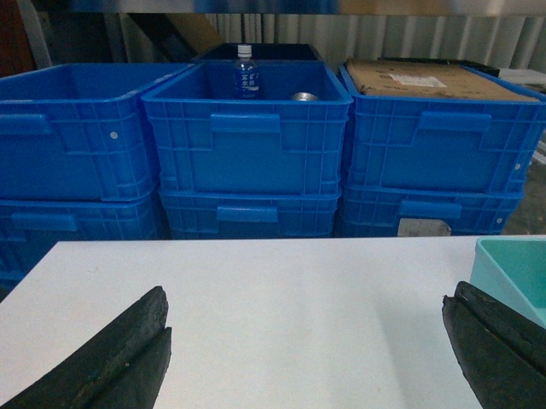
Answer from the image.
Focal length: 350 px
**Question:** What distance separates point x=212, y=146 from the camera? Use a full sentence.
**Answer:** From the lens, point x=212, y=146 is about 0.537 metres away.

**Question:** What distance separates the white table at pixel x=281, y=290 from the camera? Use a full sentence.
**Answer:** From the lens, the white table at pixel x=281, y=290 is about 0.461 metres away.

**Question:** What distance separates point x=127, y=267 from the camera? Use a full sentence.
**Answer:** From the lens, point x=127, y=267 is about 0.501 metres away.

**Question:** What distance separates point x=483, y=356 from the camera? Use a full sentence.
**Answer:** From the lens, point x=483, y=356 is about 0.087 metres away.

